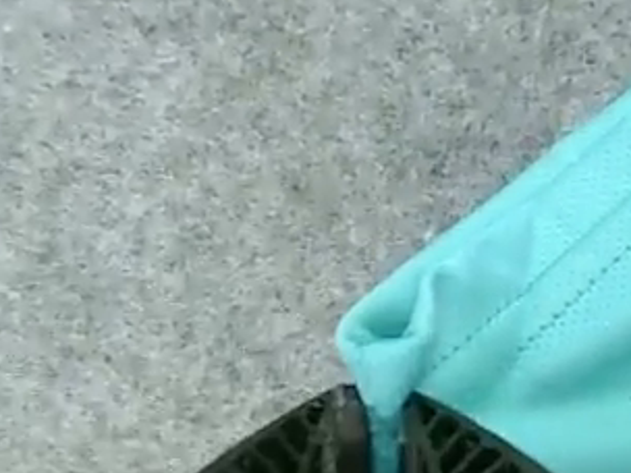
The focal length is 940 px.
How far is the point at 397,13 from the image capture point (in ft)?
0.569

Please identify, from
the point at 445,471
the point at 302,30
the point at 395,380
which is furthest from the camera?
the point at 302,30

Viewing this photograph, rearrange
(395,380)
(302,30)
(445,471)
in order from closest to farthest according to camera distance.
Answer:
(445,471) → (395,380) → (302,30)

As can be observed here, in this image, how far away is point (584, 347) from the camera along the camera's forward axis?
14.4 cm

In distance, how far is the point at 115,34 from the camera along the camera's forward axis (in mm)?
185

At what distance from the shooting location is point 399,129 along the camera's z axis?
17.7 centimetres

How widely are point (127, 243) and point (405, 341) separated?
0.069 m

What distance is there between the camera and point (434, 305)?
14.7 centimetres

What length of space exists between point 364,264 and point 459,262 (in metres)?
0.037

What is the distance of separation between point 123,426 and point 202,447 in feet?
0.054

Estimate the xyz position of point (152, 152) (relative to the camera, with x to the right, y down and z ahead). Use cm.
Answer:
(-3.1, -1.6, 18.7)

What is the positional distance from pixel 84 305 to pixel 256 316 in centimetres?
3.5

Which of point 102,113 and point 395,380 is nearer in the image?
point 395,380

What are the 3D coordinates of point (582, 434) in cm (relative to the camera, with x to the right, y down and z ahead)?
(4.2, 3.2, 14.7)

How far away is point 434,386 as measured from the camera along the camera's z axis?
147 mm

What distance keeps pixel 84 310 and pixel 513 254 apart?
9.1 cm

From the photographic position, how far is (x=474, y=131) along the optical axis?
0.174 meters

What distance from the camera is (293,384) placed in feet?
0.621

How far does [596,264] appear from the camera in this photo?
0.144m

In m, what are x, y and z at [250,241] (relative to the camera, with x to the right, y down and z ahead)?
(-0.013, 0.001, 0.186)

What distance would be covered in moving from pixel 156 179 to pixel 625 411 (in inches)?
3.86

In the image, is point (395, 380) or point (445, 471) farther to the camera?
point (395, 380)

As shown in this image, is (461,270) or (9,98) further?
(9,98)
